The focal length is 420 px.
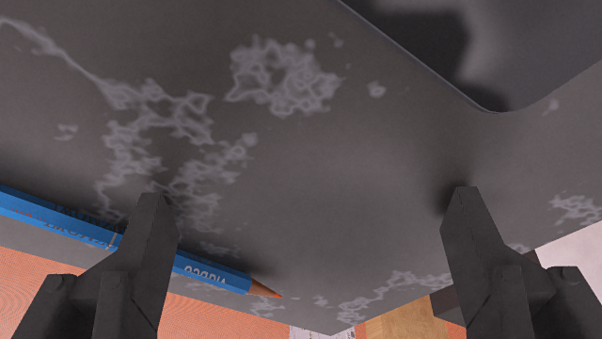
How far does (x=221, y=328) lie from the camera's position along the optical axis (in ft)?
8.871

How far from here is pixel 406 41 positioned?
0.273 ft

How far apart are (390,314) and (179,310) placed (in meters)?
1.249

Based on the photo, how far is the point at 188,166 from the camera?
0.407ft

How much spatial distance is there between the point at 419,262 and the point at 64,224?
0.426ft

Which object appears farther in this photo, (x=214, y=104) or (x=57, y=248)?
(x=57, y=248)

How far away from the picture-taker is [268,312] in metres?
0.208

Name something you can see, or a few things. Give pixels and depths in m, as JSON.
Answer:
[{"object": "pencil", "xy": [112, 236], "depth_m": 0.143}]

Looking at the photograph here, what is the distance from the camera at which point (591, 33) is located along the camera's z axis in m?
0.082

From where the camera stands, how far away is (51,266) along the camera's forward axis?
6.751 ft

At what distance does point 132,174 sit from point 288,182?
0.047 m

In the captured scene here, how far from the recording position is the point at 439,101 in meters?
0.105

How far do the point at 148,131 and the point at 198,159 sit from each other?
0.016 m

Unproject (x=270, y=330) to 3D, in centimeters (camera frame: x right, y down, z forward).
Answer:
(-19.9, 105.1, 274.5)

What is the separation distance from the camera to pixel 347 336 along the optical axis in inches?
58.27

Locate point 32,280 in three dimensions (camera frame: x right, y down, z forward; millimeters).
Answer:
(-1385, 570, 2174)
